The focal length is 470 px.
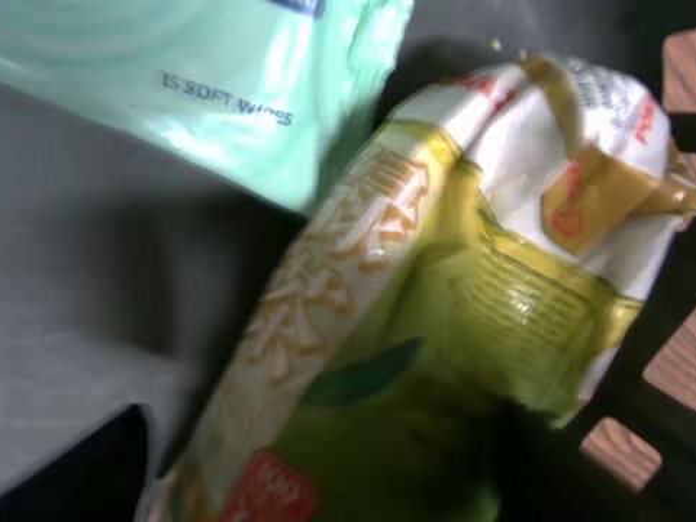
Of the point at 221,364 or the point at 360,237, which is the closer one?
the point at 360,237

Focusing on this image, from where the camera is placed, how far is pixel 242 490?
76mm

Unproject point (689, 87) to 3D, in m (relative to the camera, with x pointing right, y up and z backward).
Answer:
(0.072, 0.037, -0.104)

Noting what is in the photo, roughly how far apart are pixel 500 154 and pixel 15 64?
9.0 cm

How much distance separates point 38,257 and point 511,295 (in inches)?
3.72

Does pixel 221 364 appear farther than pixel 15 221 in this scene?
Yes

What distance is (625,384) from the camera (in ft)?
0.326

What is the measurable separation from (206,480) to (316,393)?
0.086 feet

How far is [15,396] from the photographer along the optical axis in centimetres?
10.2

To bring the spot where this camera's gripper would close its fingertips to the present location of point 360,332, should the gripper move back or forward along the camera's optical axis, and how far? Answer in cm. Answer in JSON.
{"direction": "back", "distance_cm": 1.7}

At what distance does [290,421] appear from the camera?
0.076 metres

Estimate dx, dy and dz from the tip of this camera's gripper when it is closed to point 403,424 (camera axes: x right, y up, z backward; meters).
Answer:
(0.017, 0.006, 0.014)

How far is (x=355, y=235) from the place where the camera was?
0.256ft

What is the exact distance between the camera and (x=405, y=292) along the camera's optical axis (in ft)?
0.263

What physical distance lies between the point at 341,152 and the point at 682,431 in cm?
8.2

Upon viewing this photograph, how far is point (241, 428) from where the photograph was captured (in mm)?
79

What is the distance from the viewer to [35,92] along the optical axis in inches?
3.37

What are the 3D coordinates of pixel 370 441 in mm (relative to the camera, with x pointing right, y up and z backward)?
(4, -30, -79)

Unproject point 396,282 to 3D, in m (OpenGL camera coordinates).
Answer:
(0.008, -0.003, -0.079)

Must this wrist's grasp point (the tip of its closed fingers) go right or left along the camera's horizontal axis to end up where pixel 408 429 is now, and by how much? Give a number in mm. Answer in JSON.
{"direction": "right", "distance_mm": 18}

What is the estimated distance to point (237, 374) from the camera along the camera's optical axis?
83mm

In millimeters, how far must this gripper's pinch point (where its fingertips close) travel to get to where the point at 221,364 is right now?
32

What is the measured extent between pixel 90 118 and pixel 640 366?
0.397ft

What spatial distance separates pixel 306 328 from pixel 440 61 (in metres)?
0.070
